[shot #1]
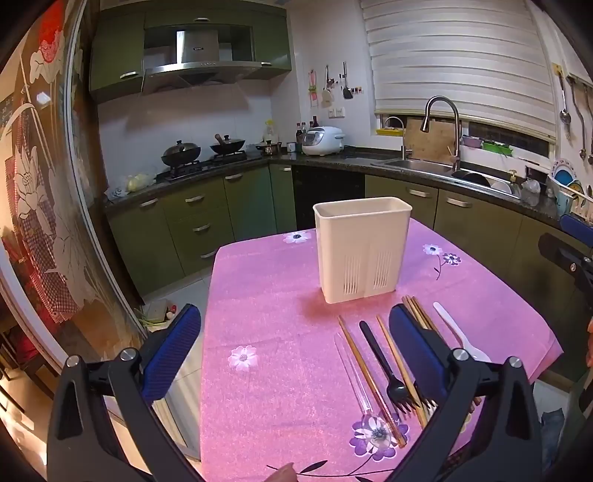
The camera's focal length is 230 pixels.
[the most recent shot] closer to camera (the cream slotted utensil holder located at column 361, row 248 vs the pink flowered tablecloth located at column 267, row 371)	pink flowered tablecloth
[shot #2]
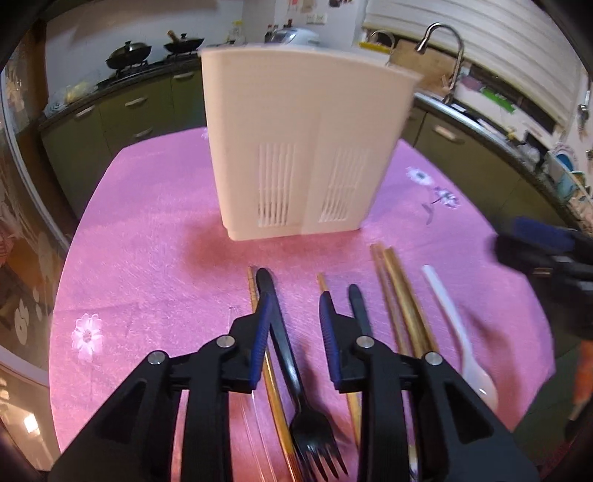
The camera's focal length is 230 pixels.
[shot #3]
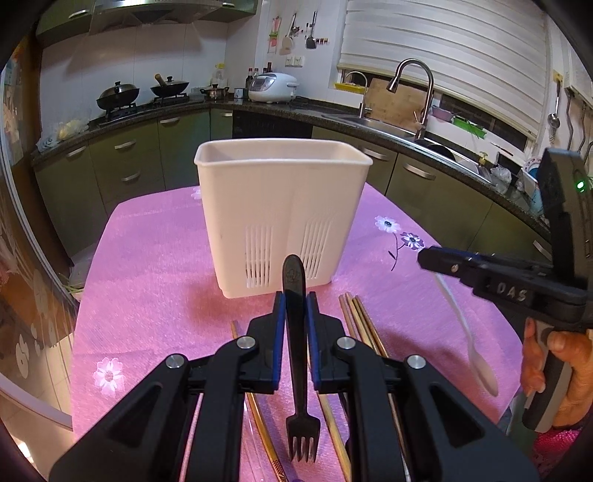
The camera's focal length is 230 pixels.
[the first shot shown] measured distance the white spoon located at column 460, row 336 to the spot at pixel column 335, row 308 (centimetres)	21.1
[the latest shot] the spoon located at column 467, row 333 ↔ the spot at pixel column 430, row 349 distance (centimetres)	7.6
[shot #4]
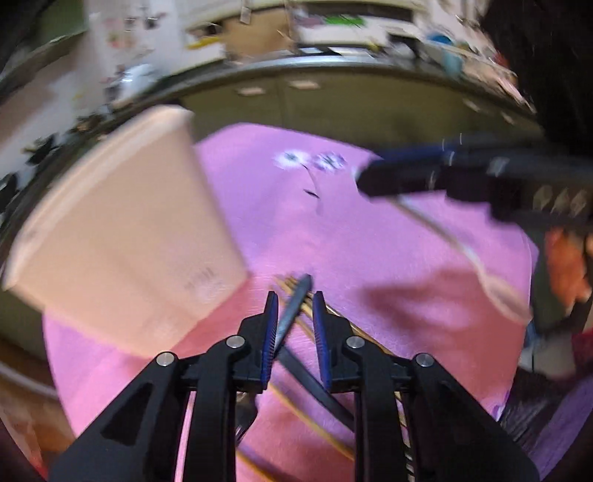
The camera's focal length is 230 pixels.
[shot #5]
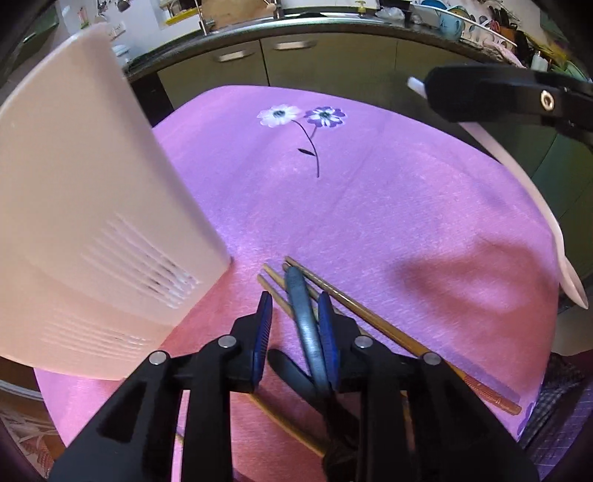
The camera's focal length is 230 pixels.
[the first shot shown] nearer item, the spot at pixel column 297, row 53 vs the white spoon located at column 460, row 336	white spoon located at column 460, row 336
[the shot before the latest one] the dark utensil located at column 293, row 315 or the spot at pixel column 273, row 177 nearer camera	dark utensil located at column 293, row 315
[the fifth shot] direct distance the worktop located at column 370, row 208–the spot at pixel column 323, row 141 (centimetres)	9.2
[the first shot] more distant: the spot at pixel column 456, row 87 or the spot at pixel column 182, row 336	spot at pixel column 456, row 87
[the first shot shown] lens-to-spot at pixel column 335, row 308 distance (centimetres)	35.7
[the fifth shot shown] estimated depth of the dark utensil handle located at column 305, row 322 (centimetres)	12.4
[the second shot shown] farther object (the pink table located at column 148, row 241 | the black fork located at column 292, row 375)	pink table
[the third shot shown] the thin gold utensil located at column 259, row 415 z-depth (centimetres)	15.0
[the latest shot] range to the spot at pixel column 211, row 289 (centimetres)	14.7
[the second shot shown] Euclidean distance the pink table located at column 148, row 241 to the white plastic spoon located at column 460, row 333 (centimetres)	30.5
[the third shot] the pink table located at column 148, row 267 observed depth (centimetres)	25.7
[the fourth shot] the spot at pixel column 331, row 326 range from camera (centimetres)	9.0
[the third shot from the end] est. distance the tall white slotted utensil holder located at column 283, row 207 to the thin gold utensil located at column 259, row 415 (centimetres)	17.6
